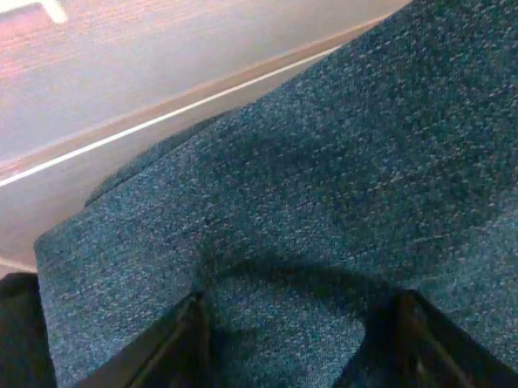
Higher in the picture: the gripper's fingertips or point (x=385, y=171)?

point (x=385, y=171)

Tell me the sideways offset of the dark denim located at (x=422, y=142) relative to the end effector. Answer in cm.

2.9 centimeters right

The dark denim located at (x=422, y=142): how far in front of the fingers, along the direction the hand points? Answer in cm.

1.6 centimeters

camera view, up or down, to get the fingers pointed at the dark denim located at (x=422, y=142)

up

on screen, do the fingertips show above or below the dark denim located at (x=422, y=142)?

below

